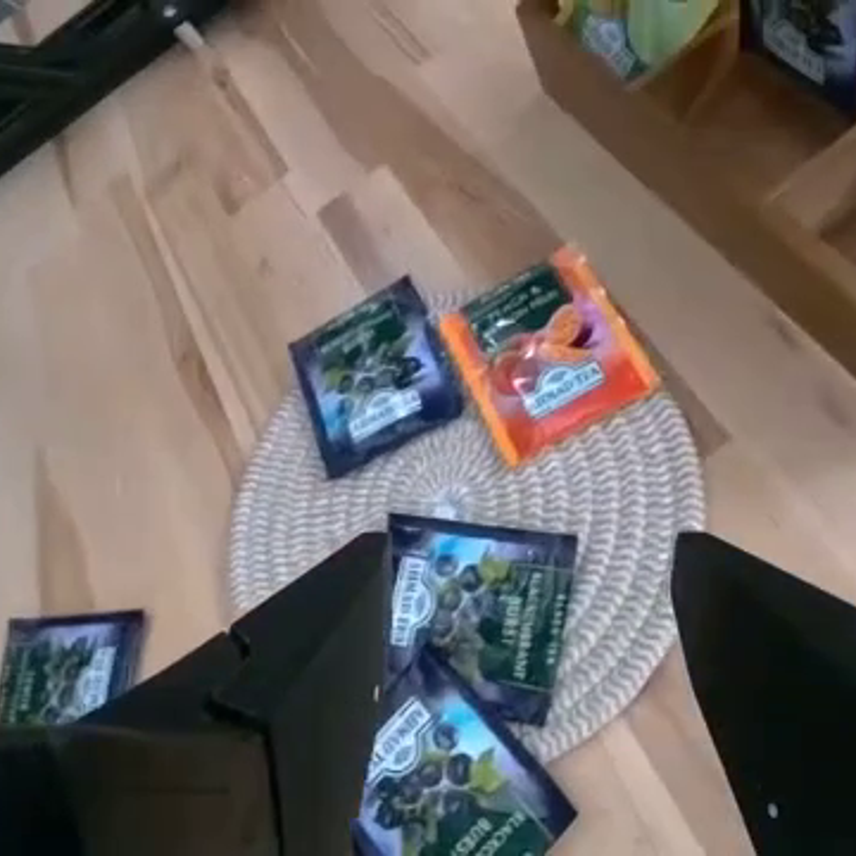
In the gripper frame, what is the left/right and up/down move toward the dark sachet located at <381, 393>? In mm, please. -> Left 48 millimeters, down 45 millimeters.
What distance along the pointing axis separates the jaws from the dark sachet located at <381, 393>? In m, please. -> 0.215 meters.
